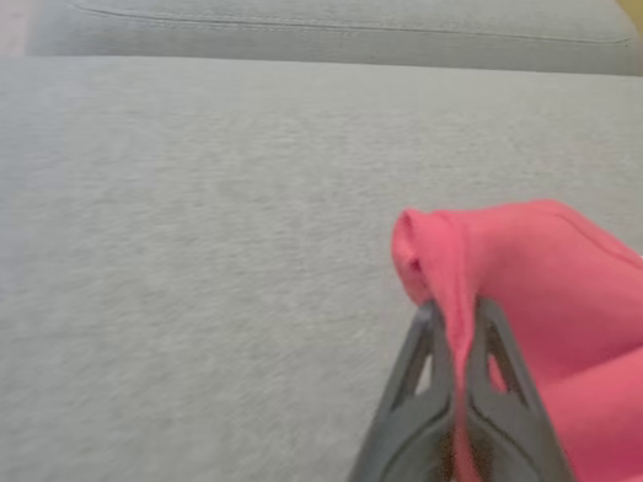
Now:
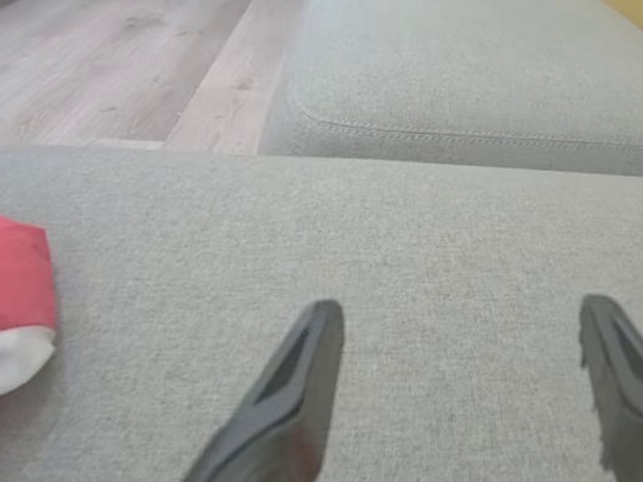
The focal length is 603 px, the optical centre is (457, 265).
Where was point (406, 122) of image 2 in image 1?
[203, 9]
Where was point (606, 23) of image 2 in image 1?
out of view
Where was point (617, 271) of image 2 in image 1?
[431, 189]
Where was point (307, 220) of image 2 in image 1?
[9, 144]
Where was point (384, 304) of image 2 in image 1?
[94, 259]
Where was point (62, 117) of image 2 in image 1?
out of view
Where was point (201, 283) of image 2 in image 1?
out of view
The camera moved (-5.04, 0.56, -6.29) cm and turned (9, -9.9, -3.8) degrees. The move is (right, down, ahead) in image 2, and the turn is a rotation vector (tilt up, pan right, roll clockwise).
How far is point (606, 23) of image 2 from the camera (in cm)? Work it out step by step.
In image 1: out of view, so can't triangulate
Depth: about 87.4 cm
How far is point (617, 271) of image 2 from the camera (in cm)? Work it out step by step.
In image 1: (431, 189)
Lens distortion: small
Without the rotation = (431, 189) rotated by (-9, 9.9, 3.8) degrees = (538, 286)
Parallax in x = 538 - 617 = -79 px
Pixels from centre = 538 - 457 = 81 px
Depth = (focal length * move right - pixels from centre * move ahead) / parallax = (603 * (-5.04) - 81 * (-6.29)) / (-79) = (-3039.12 - (-509.49)) / (-79) = -2529.63 / (-79) = 32.0 cm
